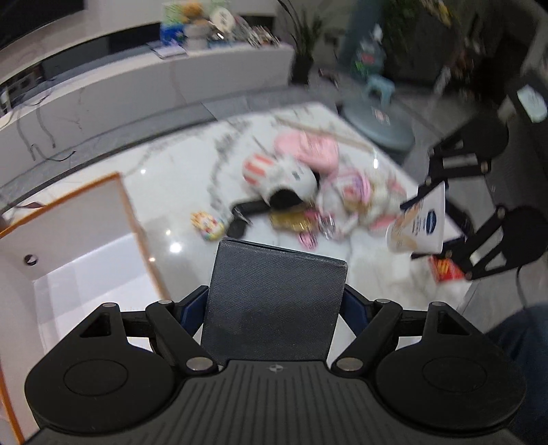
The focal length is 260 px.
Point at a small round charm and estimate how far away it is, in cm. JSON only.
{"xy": [207, 224], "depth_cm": 34.1}
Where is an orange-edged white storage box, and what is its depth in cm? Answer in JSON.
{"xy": [79, 236], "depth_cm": 26.2}
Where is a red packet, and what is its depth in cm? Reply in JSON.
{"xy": [445, 269], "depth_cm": 37.4}
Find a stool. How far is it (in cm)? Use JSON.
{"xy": [377, 116], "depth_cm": 65.6}
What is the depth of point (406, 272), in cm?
36.5
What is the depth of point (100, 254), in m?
0.29
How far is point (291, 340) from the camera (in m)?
0.13
